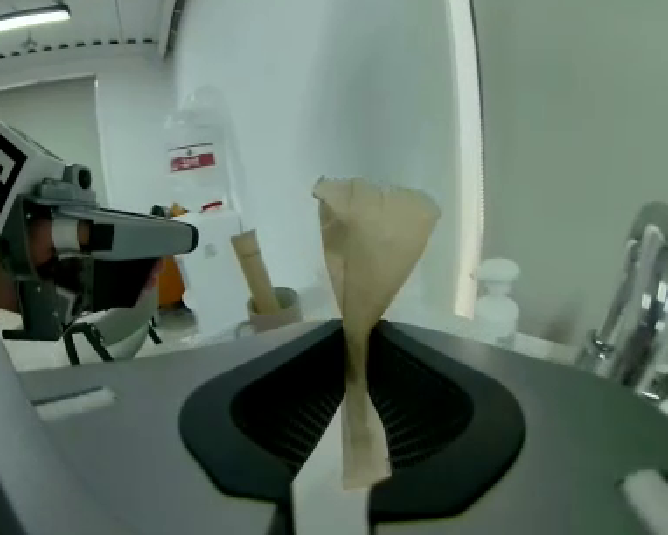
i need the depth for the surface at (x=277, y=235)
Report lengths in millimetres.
856 millimetres.
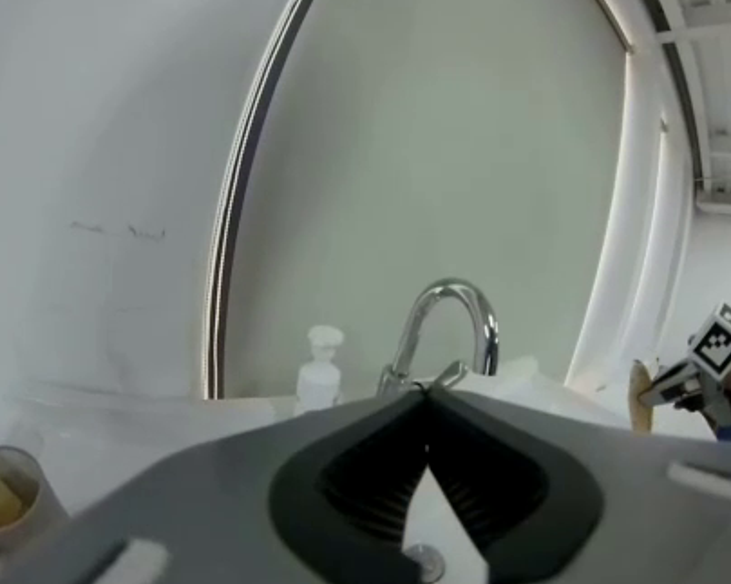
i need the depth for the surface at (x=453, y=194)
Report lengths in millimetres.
578 millimetres.
